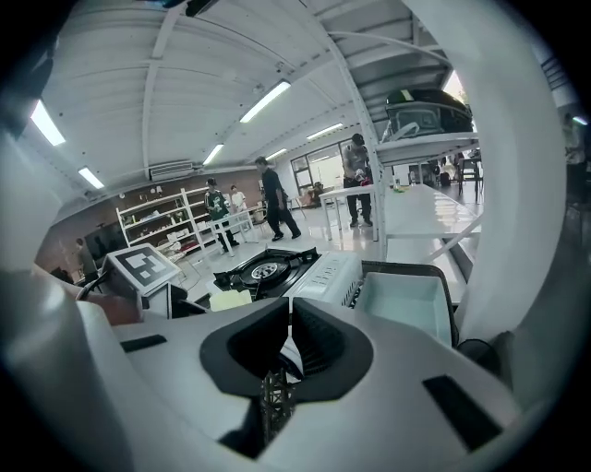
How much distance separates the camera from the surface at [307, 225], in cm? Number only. 349.4
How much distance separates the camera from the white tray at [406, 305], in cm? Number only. 21.3
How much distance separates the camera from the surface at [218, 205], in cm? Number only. 287.0
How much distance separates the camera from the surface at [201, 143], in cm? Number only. 299.1
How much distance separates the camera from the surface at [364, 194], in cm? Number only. 234.3
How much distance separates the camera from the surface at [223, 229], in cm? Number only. 265.8
